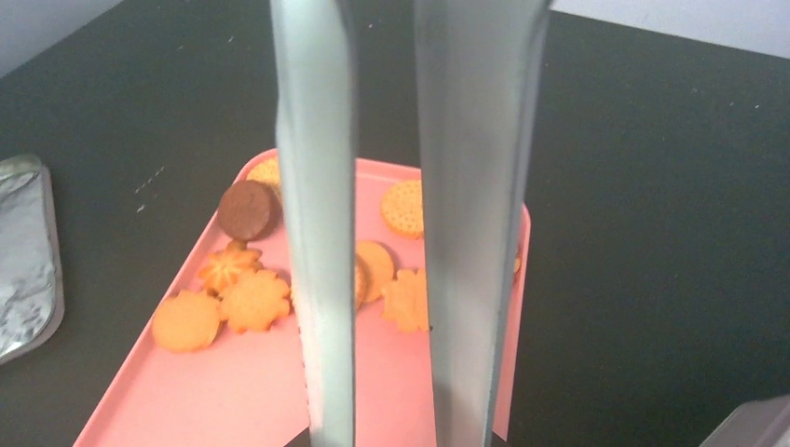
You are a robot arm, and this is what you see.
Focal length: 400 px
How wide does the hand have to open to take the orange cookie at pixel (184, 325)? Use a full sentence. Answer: The width of the orange cookie at pixel (184, 325) is 41 mm.
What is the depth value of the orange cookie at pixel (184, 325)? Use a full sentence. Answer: Relative to the camera, the orange cookie at pixel (184, 325) sits at a depth of 240 mm.
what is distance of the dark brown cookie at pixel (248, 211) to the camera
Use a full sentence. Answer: The estimated depth of the dark brown cookie at pixel (248, 211) from the camera is 274 mm.
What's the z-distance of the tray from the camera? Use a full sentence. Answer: The tray appears at a camera distance of 232 mm.
